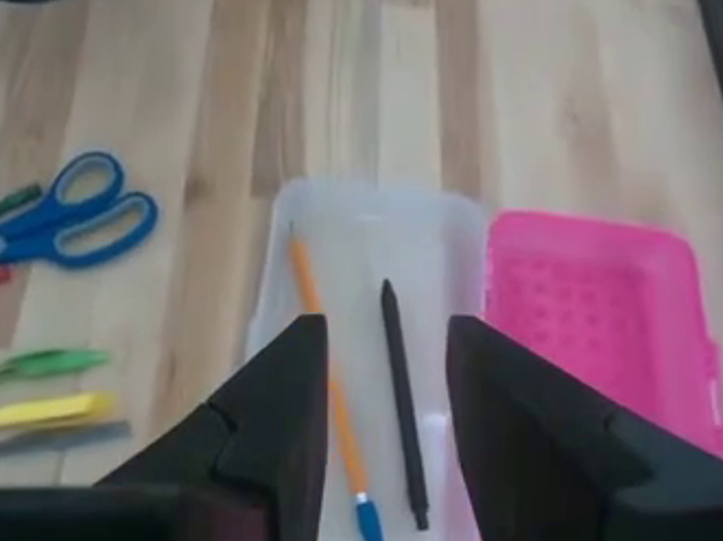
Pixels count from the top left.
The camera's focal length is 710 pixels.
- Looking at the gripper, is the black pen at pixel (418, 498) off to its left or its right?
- Right!
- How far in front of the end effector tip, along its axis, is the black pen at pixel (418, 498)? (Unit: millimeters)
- That'd be 216 millimeters.
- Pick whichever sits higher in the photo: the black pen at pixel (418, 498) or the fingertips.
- The fingertips are higher in the photo.
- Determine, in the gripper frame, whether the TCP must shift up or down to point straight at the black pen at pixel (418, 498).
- Shift down.
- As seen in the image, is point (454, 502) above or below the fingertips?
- Point (454, 502) appears below the fingertips in the image.
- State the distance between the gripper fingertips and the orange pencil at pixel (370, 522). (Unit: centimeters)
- 30.7 centimeters in a straight line.
